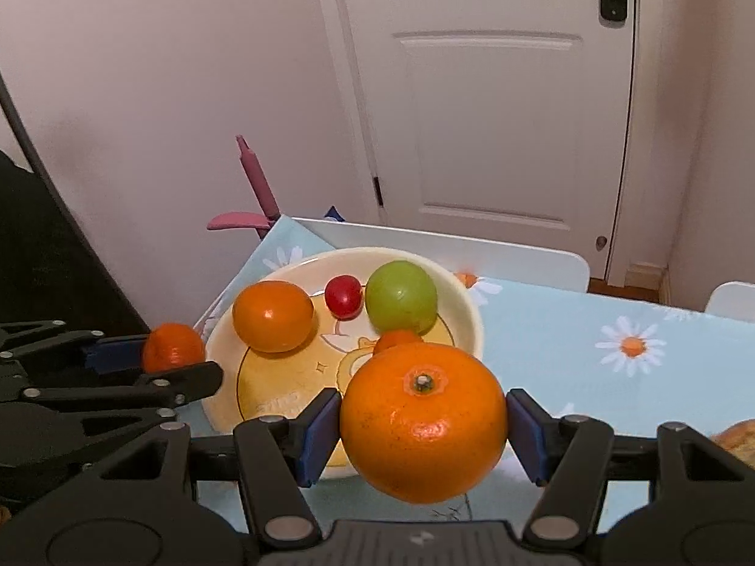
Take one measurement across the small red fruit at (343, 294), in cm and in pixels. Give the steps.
True span ≈ 3.5 cm
Edge pixels: (343, 275), (343, 320)
Span in the image = 320 - 275 = 45 px
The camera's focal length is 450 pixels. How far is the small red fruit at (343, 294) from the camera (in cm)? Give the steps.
Depth = focal length · true span / span in the image = 450 · 3.5 / 45 = 35.0 cm
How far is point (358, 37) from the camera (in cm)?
111.3
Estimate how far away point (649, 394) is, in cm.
27.3
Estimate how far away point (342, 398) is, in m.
0.13
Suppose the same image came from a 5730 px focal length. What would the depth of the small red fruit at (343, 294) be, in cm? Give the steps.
Depth = focal length · true span / span in the image = 5730 · 3.5 / 45 = 445.7 cm
